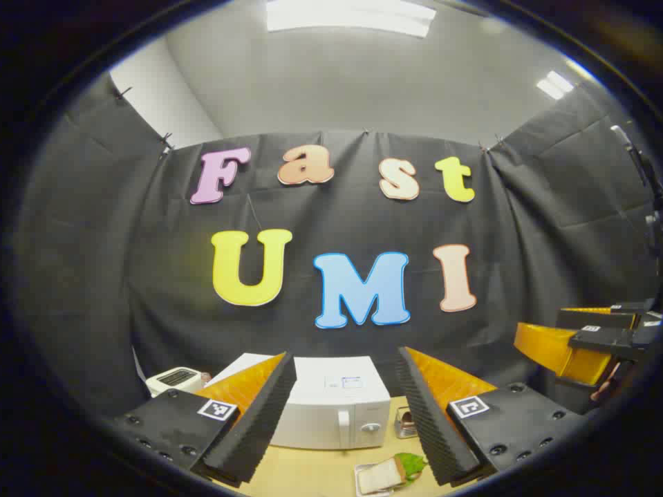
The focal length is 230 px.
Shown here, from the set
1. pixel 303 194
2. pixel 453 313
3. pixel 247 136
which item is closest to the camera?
pixel 453 313

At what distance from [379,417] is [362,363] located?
0.23 m

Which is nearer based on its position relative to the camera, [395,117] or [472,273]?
[472,273]

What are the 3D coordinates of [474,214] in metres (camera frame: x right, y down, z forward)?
(0.671, -0.186, 0.875)

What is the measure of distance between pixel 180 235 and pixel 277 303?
0.58m

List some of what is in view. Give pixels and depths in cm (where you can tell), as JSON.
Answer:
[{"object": "white toaster", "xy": [177, 378]}, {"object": "white microwave oven", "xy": [334, 404], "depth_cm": 35.6}]

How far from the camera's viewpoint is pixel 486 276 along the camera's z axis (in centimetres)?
77.9

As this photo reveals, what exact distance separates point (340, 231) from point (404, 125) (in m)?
2.17

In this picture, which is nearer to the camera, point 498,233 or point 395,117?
point 498,233

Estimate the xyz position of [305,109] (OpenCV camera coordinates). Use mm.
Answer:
(-320, -1765, 2012)

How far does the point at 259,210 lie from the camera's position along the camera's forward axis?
0.90 meters

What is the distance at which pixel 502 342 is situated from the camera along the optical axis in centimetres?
65.0

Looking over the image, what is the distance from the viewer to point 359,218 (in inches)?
34.94

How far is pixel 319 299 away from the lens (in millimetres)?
804

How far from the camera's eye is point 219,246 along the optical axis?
0.84 m

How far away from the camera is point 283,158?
97.9 centimetres

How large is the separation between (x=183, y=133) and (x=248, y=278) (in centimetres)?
202.7

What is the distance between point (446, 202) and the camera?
90.4 centimetres
